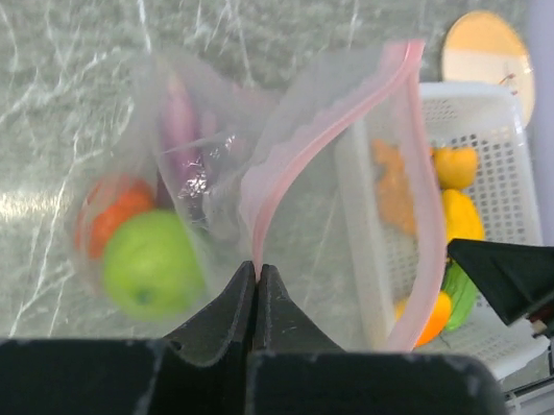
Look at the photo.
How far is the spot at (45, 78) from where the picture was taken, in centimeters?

39.3 centimeters.

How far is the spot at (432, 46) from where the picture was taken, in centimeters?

61.2 centimeters.

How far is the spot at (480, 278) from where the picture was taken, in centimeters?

31.6 centimeters.

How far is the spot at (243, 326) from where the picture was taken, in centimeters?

8.7 centimeters.

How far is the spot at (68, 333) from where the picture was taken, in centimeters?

38.4 centimeters.

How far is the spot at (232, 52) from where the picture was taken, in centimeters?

47.6 centimeters.

